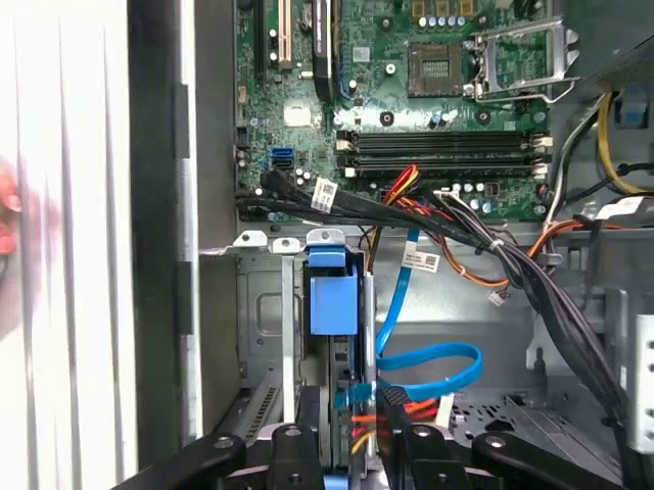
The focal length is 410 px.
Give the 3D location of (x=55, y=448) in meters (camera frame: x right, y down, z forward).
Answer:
(-0.239, 0.177, 0.356)

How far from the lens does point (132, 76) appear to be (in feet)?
0.55

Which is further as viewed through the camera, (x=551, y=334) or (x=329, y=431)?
(x=551, y=334)

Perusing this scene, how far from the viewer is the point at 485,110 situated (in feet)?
1.03

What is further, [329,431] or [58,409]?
[58,409]

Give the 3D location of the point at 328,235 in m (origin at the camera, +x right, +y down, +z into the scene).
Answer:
(0.002, -0.006, 0.182)

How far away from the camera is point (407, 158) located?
0.31 meters

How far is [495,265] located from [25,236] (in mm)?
402

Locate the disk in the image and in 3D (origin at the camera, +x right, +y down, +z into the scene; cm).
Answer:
(332, 296), at (0.4, 2.1, 18.3)

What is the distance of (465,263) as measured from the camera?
0.33 m

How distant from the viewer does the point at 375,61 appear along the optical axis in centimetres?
31.8

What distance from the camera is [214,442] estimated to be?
0.342 feet

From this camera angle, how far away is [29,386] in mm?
356

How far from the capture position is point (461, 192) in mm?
311

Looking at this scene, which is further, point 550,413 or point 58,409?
point 58,409

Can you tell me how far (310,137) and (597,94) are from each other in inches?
8.65

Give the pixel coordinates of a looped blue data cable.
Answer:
(458, 381)

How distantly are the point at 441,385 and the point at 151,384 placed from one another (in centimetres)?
12.6

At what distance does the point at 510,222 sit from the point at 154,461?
0.29 metres
